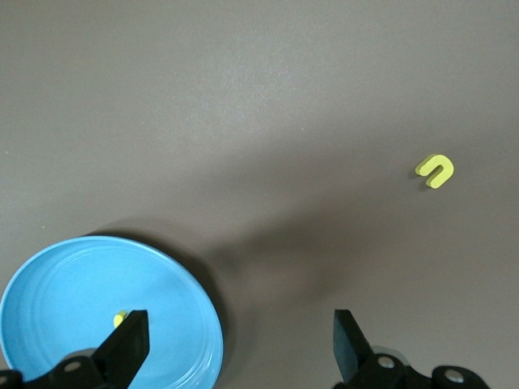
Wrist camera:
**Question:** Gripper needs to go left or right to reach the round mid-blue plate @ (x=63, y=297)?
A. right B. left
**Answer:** B.

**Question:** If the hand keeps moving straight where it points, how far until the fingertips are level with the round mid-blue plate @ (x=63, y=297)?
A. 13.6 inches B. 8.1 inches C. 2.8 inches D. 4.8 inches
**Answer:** D.

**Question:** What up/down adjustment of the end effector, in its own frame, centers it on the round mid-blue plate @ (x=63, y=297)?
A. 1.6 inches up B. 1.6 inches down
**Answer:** B.

